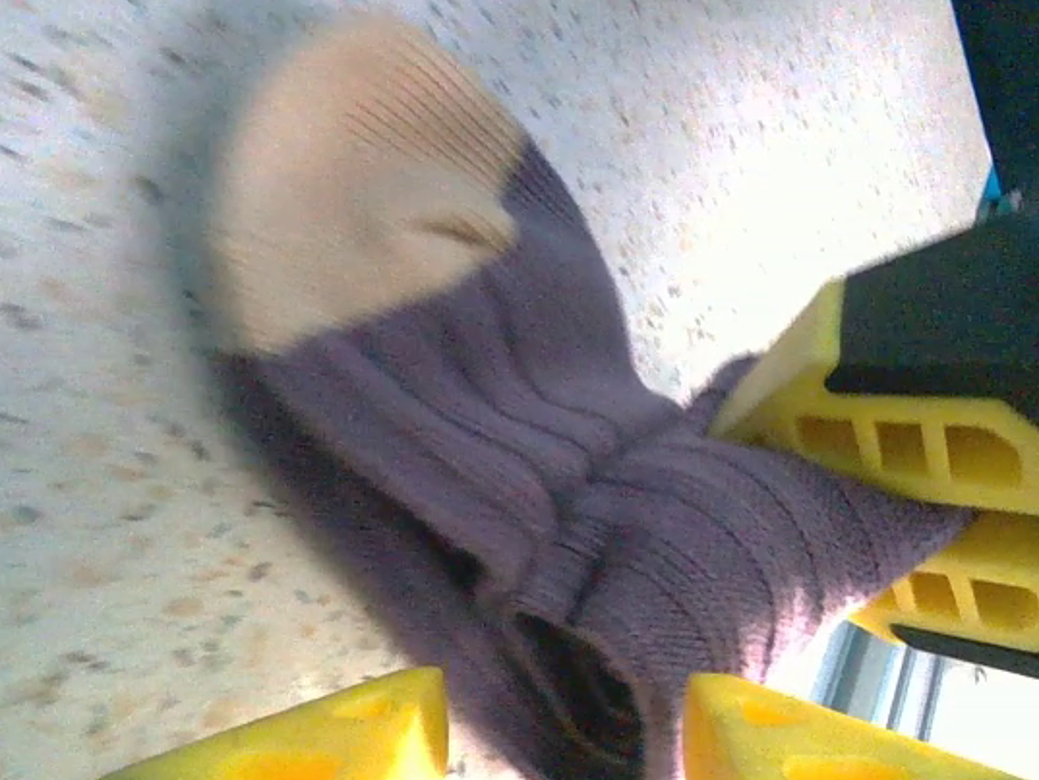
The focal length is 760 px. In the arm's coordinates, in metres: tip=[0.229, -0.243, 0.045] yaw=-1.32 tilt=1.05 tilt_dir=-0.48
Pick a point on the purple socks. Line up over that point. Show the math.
Purple socks: pixel (515, 477)
Where the gripper would land: (386, 691)
Error right in the image ≈ 0.006 m
Error up in the image ≈ 0.032 m
Image right, in the arm's axes = (cos(yaw), sin(yaw)) = (cos(-1.32), sin(-1.32)) = (0.248, -0.969)
Image up, in the arm's axes = (-sin(yaw), cos(yaw)) = (0.969, 0.248)
Move = error right × image right + error up × image up = 0.006 × (0.248, -0.969) + 0.032 × (0.969, 0.248) = (0.032, 0.002) m
New position = tip + move = (0.229, -0.243) + (0.032, 0.002) = (0.261, -0.241) m
Length of the move = √(0.032² + 0.002²) = 0.032 m
Lined up before the move (within 0.02 m)? 0.032 ≥ 0.02, so no
